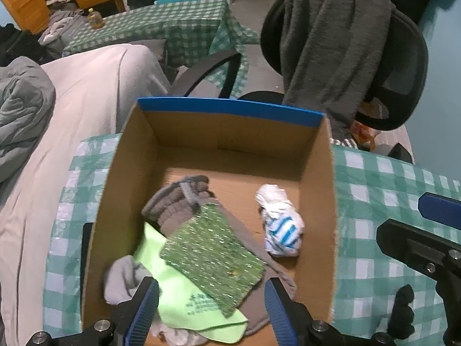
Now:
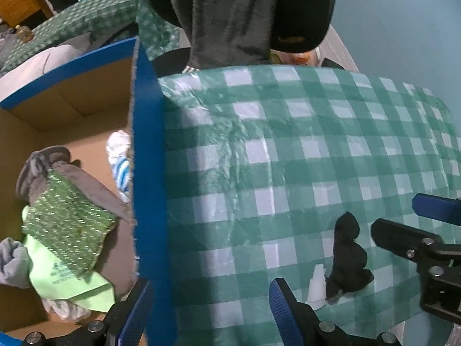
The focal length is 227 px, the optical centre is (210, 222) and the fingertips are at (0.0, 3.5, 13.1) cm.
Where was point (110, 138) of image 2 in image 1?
[265, 188]
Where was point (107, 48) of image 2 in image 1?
[288, 109]
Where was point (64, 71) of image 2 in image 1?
[229, 105]
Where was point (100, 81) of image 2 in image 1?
[266, 130]
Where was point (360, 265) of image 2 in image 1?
[408, 321]
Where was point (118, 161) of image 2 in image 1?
[280, 217]
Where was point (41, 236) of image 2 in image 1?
[186, 266]
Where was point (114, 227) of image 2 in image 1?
[264, 273]
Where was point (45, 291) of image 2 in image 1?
[171, 320]
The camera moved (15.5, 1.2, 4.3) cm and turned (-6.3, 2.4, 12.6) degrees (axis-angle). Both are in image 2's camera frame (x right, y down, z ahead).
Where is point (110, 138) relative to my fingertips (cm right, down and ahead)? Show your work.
Same point in image 1: (265, 188)
Lens distortion: too large to triangulate
Depth by eye ≈ 22.6 cm
Right of the camera ≈ -11.3 cm
Down from the camera ≈ -9.5 cm
From the fingertips = (right, down, depth) - fingertips = (-11.3, -9.5, 22.6) - (0.0, 3.5, 13.1) = (-11.3, -13.0, 9.5) cm
Would the fingertips close on that exact spot? no
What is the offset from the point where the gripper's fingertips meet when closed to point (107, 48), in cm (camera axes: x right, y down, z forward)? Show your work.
Same point in image 1: (288, 109)
Lens distortion: too large to triangulate
Depth by eye ≈ 15.7 cm
Right of the camera ≈ -10.1 cm
Down from the camera ≈ -17.2 cm
From the fingertips = (right, down, depth) - fingertips = (-10.1, -17.2, 15.7) - (0.0, 3.5, 13.1) = (-10.1, -20.7, 2.6) cm
Would the fingertips close on that exact spot? no
